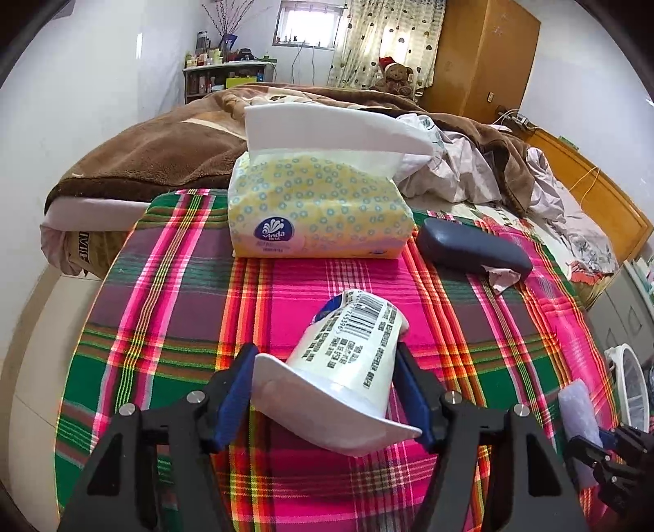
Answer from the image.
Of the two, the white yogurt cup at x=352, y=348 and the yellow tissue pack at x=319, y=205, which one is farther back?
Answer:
yellow tissue pack
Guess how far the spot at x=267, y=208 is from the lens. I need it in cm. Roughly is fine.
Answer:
15
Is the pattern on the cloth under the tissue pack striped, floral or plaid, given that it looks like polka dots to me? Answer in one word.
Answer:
Plaid
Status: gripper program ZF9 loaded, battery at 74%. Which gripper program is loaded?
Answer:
The loaded gripper program is ZF9.
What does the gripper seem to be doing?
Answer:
It seems to be picking up or putting down a white plastic container on the plaid cloth.
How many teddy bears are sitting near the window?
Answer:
There is one teddy bear near the window.
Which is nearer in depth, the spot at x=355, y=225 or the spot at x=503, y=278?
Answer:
spot at x=355, y=225
